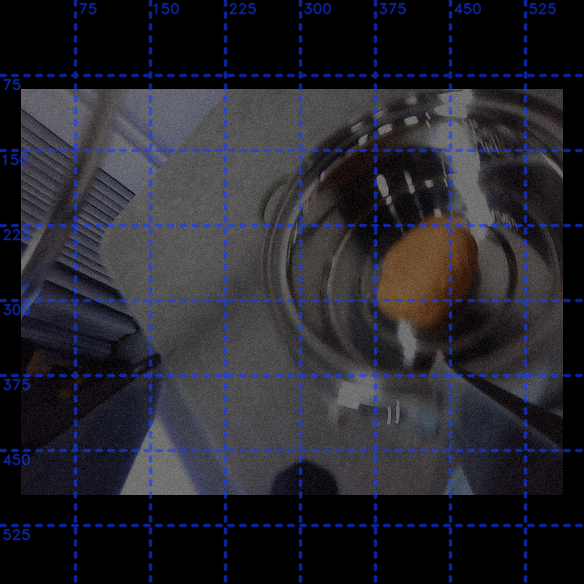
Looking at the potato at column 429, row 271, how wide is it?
around 3.5 inches
